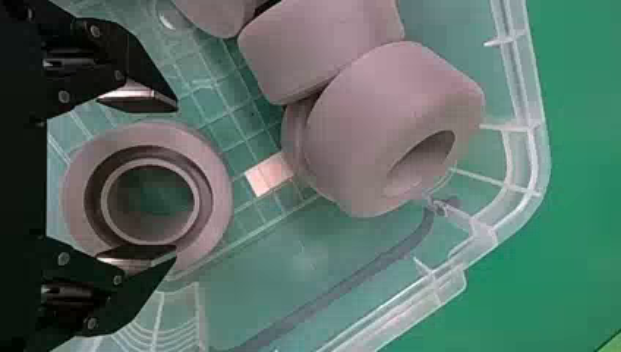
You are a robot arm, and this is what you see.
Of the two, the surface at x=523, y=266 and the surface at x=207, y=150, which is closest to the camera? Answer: The surface at x=207, y=150
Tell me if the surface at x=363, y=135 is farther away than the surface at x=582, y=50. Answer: Nope
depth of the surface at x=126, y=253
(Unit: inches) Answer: ~5.6 in
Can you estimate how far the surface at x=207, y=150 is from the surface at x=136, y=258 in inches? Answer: ~3.3 in
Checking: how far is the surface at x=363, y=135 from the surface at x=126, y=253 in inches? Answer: ~4.8 in
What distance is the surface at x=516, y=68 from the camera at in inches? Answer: ~6.2 in
